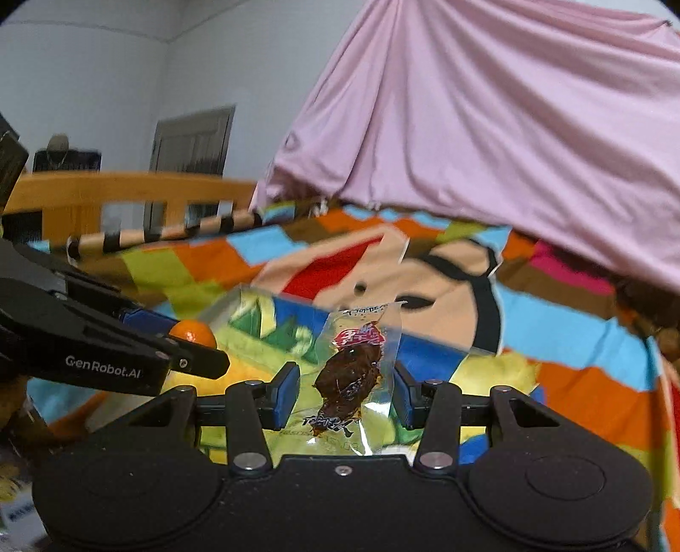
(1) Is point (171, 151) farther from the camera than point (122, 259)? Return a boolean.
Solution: True
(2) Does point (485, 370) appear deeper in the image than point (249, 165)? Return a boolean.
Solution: False
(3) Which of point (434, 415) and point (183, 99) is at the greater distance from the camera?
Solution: Point (183, 99)
